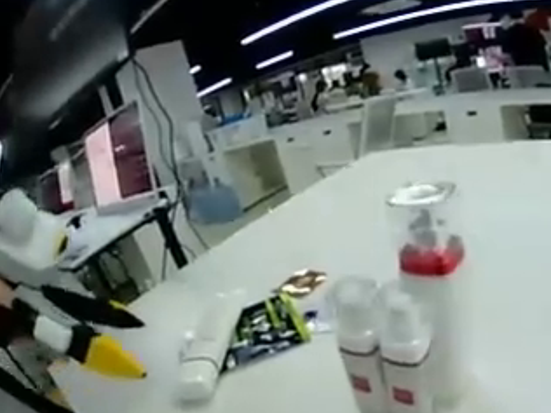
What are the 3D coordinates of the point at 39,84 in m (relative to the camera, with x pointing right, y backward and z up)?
(-0.629, -0.793, 0.355)

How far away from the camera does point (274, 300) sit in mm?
475

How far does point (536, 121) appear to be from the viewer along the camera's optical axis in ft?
8.324

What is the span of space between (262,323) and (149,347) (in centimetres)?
18.0

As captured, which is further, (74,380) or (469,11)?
(469,11)

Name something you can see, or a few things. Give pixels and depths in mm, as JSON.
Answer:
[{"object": "red collar", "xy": [431, 260], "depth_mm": 202}]

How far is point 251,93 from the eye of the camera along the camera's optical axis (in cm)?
549.9

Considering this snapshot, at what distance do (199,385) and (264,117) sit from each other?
12.082 feet

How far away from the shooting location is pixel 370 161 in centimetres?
115.0

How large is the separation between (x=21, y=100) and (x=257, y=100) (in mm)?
4805

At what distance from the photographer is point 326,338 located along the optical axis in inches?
14.32

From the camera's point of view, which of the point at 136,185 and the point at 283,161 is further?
the point at 283,161

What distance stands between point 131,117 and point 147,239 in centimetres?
166.0

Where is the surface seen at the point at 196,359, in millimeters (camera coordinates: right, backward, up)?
(-86, -351, -156)

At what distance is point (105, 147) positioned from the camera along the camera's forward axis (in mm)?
871

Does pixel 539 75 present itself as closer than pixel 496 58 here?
Yes

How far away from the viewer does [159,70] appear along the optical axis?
464.9cm

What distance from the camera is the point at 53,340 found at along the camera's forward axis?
9.32 inches
